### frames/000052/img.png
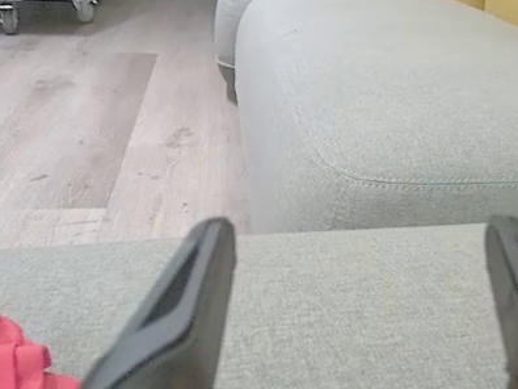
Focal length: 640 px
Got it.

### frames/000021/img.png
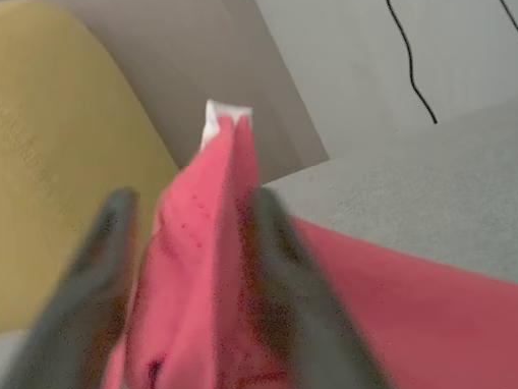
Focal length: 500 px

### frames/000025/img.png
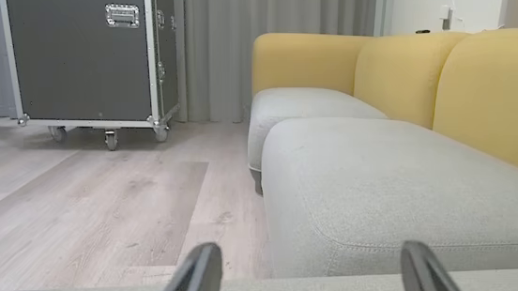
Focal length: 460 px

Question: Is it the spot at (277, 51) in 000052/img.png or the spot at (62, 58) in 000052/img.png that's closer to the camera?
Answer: The spot at (277, 51) in 000052/img.png.

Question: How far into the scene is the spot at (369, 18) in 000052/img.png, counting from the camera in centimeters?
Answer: 110.7 cm.

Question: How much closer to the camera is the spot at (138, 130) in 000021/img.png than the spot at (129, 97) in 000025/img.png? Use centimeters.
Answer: 189.2 cm.

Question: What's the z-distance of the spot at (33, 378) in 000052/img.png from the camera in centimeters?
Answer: 23.2 cm.

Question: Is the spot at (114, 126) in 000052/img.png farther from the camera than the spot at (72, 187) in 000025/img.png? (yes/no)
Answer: No.

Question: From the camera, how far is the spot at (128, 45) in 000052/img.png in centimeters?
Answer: 236.8 cm.

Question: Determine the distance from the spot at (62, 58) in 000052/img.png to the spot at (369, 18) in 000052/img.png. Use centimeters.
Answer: 137.5 cm.

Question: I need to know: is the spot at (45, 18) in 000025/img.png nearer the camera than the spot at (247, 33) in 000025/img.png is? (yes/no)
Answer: Yes.

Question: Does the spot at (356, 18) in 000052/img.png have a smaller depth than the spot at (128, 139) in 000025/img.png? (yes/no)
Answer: Yes.

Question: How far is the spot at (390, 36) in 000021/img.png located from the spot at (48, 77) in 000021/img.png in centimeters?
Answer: 58.4 cm.

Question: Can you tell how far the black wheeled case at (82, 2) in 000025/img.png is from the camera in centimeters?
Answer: 246.3 cm.

